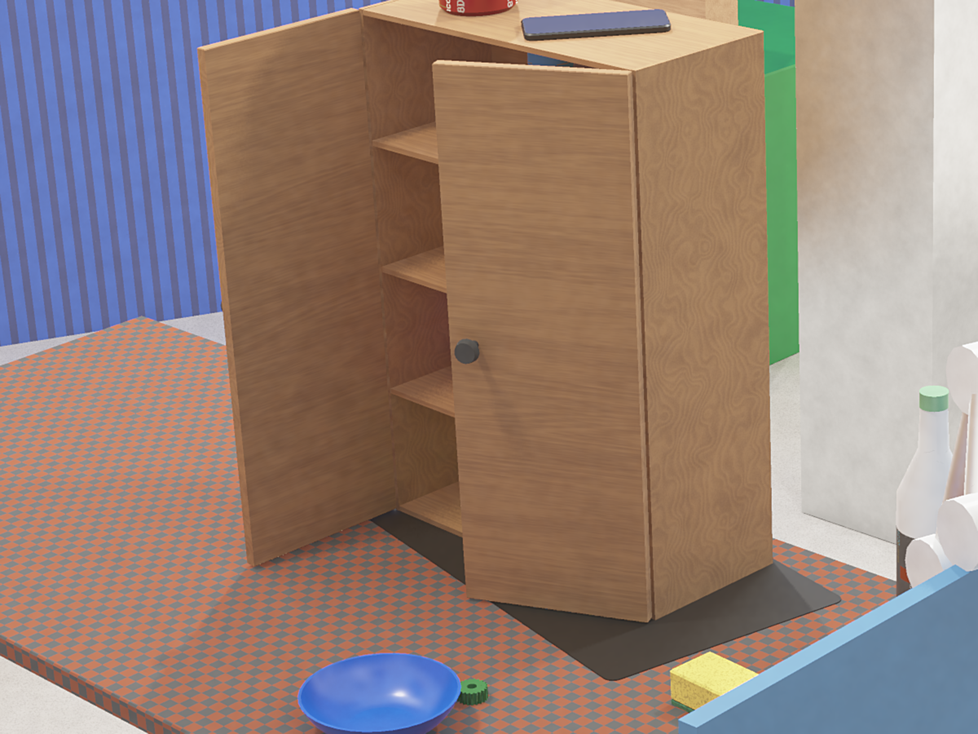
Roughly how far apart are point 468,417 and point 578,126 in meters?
0.371

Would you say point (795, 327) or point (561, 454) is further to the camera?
point (795, 327)

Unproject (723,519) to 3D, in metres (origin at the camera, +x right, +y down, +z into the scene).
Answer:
(0.262, 0.170, 2.966)

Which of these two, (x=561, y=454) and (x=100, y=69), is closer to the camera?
(x=561, y=454)

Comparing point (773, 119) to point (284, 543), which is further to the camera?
point (773, 119)

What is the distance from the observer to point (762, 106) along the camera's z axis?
2.844 metres

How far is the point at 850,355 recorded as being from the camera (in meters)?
4.954

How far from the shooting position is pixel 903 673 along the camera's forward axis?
2.349 metres

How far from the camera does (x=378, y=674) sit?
9.174ft

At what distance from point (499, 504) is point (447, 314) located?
1.163 feet

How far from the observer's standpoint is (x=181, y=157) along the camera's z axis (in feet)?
20.554

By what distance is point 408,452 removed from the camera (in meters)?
3.224

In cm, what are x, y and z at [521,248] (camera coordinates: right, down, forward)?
(3.4, -12.6, 281.1)

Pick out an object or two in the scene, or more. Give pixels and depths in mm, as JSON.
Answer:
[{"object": "phone", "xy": [595, 24], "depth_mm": 2853}, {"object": "gear", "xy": [473, 691], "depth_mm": 2771}]

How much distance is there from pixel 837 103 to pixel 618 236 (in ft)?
6.963

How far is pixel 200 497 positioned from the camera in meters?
3.309

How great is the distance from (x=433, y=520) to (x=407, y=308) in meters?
0.257

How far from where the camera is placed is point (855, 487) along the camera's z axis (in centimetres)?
504.5
